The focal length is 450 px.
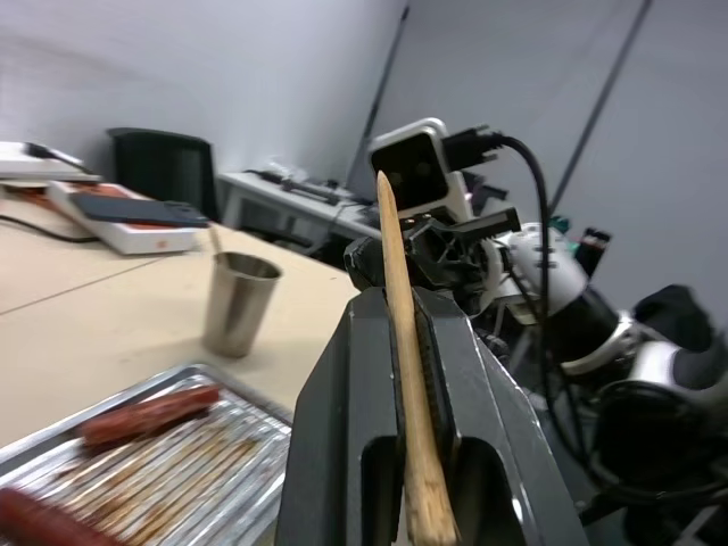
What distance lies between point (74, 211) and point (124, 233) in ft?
0.310

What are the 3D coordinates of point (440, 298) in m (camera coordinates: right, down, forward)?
(0.015, 0.004, 0.084)

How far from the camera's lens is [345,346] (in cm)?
7.2

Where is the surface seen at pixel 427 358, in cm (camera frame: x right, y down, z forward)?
(1.1, 1.3, 7.2)

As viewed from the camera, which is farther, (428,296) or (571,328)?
(571,328)

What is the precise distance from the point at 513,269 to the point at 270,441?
208 millimetres

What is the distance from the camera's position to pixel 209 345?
1.386 ft

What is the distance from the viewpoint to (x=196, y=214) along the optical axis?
706 millimetres

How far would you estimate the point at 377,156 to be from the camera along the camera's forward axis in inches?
10.09

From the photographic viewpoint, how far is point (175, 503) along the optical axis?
0.251 meters

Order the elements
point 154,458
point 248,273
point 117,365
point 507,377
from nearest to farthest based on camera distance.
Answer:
1. point 507,377
2. point 154,458
3. point 117,365
4. point 248,273

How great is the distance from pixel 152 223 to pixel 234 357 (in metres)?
0.301

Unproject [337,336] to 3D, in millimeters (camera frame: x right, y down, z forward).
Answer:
(-4, 10, 76)

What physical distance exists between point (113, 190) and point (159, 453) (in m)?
0.589

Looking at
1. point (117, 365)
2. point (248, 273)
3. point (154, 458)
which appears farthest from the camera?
point (248, 273)

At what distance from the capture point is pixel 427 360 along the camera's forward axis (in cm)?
7.2

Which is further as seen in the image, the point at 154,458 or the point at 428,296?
the point at 154,458

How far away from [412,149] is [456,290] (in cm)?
8.4

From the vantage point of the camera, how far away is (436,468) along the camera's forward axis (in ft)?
0.204

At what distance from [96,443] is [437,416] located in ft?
0.897

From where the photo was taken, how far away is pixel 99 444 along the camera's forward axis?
0.269 meters

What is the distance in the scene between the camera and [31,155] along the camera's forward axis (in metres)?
0.765

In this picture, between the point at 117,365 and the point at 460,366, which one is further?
the point at 117,365
